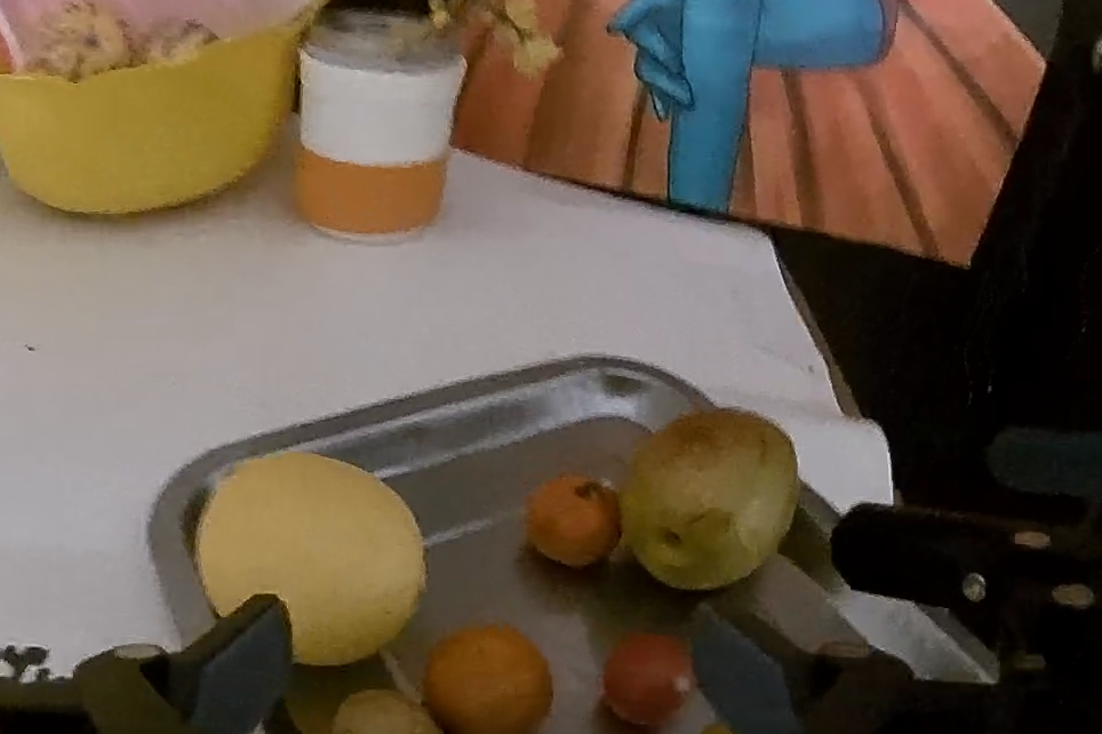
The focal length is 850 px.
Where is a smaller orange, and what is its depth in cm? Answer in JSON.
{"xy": [574, 521], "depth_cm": 24.9}
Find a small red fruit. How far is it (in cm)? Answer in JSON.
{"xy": [648, 678], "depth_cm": 20.9}
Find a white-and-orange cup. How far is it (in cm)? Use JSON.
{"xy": [377, 150], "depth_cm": 39.4}
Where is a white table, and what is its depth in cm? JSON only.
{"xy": [86, 356], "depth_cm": 31.6}
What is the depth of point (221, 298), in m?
0.36
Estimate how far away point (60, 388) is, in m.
0.30
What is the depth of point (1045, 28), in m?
0.64
